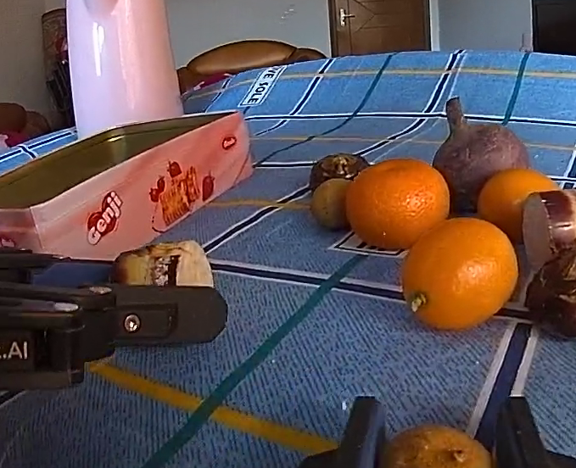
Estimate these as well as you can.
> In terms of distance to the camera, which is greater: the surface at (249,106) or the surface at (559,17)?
surface at (559,17)
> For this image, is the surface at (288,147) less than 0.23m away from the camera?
Nope.
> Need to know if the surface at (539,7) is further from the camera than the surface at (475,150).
Yep.
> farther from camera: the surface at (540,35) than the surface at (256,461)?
Yep.
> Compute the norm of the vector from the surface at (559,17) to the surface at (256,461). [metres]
2.131
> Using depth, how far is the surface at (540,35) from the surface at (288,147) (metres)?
1.969
